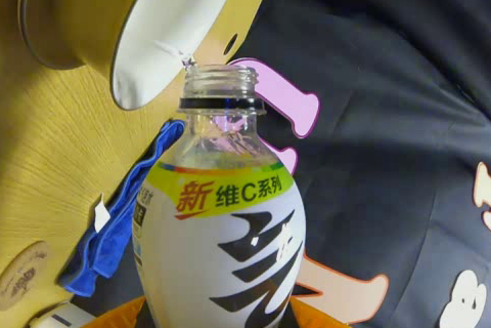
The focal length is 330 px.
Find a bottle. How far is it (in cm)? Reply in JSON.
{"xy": [216, 211], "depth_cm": 8.2}
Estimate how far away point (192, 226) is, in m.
0.082
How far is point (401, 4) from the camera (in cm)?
81.7
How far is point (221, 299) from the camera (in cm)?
8.6
